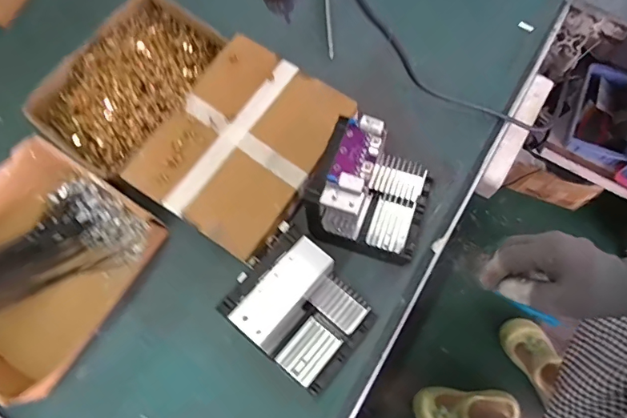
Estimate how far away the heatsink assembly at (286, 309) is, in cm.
45.3
